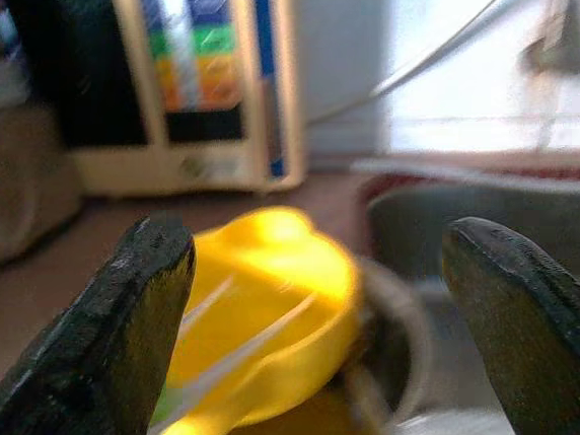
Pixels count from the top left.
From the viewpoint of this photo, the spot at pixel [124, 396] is 6cm away.
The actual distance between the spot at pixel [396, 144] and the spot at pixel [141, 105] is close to 31cm.
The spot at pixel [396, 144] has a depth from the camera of 51cm.
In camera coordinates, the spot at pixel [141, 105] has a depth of 35cm.
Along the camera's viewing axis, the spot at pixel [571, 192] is 42cm out.
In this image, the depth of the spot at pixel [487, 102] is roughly 48cm.
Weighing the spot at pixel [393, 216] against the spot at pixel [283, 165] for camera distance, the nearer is the spot at pixel [283, 165].
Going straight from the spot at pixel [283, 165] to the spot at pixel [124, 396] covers 31cm.
